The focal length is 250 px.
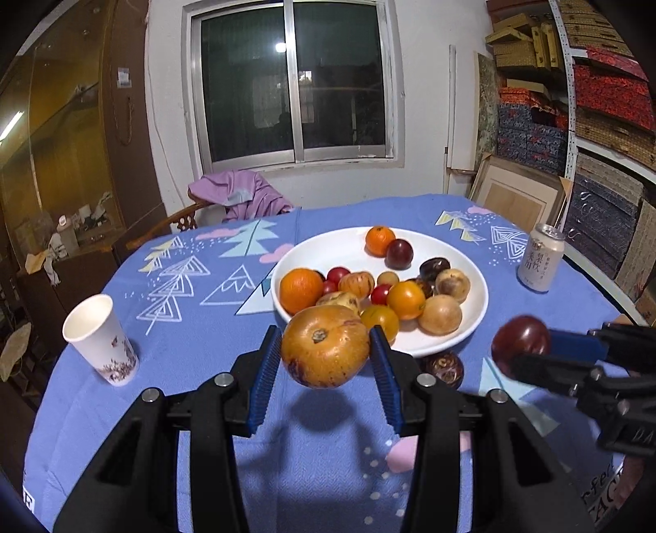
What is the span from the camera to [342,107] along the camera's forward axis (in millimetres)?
1216

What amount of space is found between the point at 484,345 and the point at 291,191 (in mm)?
1272

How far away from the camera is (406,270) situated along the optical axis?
0.339m

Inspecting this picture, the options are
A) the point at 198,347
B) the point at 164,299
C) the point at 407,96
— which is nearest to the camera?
the point at 198,347

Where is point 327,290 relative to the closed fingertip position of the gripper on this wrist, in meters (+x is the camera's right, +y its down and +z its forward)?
(0.004, -0.014, 0.138)

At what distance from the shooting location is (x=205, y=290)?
1.103 ft

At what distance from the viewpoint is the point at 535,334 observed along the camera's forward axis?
0.096 m

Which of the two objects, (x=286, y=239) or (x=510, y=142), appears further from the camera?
(x=510, y=142)

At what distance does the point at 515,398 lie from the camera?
0.161 meters

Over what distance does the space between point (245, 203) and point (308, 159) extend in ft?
1.799

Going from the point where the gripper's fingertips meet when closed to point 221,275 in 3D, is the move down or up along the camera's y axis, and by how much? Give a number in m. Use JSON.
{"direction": "up", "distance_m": 0.026}

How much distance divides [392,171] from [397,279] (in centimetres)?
123.1

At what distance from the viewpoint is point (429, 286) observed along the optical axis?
27.0cm

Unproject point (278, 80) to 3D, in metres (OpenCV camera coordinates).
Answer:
(-0.250, -1.038, 1.083)

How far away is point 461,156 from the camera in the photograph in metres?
1.275

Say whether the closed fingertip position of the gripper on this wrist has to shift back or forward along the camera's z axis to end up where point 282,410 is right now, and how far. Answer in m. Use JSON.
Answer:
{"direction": "forward", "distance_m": 0.056}

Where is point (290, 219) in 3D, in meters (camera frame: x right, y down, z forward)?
(-0.069, -0.105, 0.510)

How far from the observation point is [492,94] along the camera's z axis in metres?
1.020

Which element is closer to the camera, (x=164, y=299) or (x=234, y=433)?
(x=234, y=433)

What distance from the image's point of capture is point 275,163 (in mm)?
1335

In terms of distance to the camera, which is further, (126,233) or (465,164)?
(465,164)

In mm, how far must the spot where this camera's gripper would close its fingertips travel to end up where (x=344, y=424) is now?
99

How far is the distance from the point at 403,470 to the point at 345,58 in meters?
1.620

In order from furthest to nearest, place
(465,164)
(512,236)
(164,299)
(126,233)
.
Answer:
(465,164), (126,233), (512,236), (164,299)

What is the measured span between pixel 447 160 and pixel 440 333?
4.750 feet

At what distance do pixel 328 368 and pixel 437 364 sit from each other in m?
0.134

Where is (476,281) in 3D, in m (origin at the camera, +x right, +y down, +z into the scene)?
(0.186, 0.013, 0.269)
